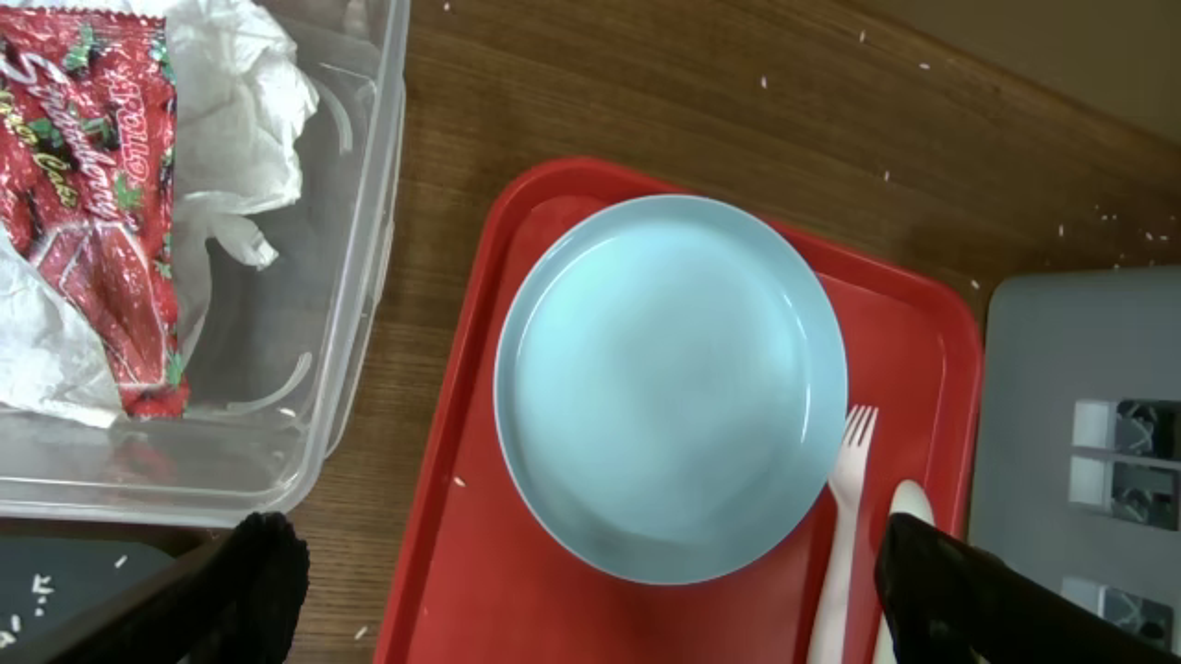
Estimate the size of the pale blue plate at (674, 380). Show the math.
Actual size ~ 18.6 cm
Edge pixels: (670, 196), (670, 583)
Size in pixels = 583 - 196 = 387 px
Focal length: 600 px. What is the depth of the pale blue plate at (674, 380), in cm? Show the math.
Distance = focal length * actual size / size in pixels = 600 * 18.6 / 387 = 28.8 cm
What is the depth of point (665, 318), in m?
0.303
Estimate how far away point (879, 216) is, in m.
0.353
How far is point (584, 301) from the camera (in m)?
0.291
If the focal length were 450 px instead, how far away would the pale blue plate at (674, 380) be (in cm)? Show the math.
Distance = focal length * actual size / size in pixels = 450 * 18.6 / 387 = 21.6 cm
